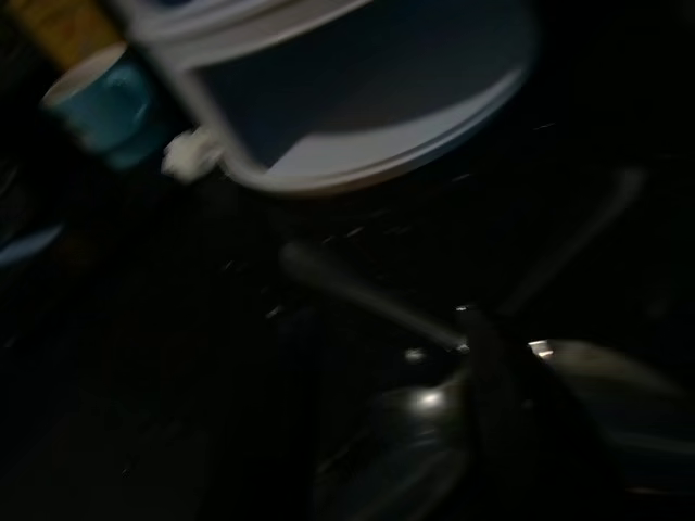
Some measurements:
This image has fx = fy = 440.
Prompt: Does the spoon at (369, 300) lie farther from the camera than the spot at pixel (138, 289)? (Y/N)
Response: N

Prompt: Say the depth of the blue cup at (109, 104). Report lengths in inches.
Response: 13.4

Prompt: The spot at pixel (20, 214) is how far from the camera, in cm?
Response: 37.8

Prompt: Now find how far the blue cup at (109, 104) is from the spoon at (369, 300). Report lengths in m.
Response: 0.278

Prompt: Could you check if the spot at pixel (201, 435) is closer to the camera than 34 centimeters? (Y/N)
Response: Y

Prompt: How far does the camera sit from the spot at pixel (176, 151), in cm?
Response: 34.4

